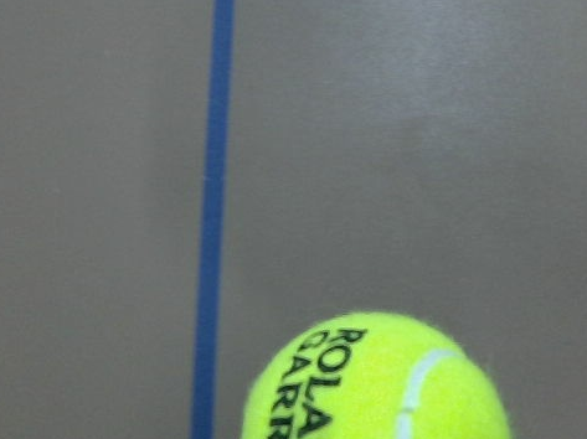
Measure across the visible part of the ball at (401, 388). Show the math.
Real size ≈ 5.9 cm
Opposite edges: (252, 388), (494, 388)
Size in pixels = 494 - 252 = 242 px
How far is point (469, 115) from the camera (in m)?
0.327
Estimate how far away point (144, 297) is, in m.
0.335
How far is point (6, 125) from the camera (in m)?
0.364
